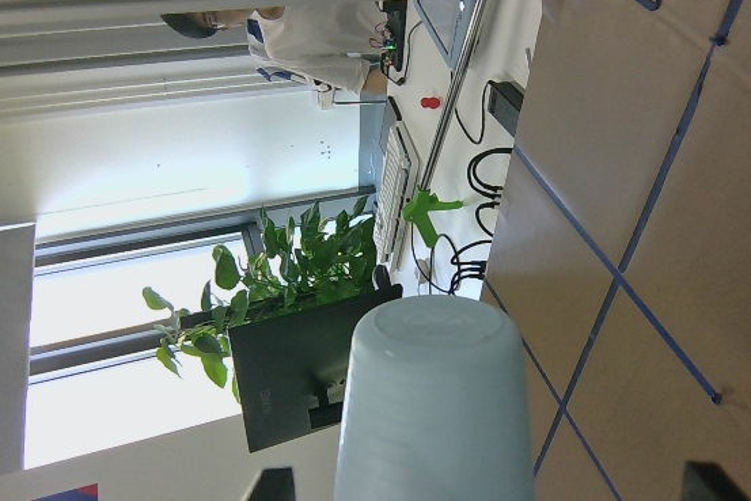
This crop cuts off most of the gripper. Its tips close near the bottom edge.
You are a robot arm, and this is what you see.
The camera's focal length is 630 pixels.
How much more must the gripper move forward for its fingers to be level with the cup at (x=435, y=435), in mm? Tell me briefly.
Approx. 49 mm.

Left/right offset of the cup at (x=435, y=435) with respect to the end effector, in mm? Tell me briefly.
Maybe 13 mm left.

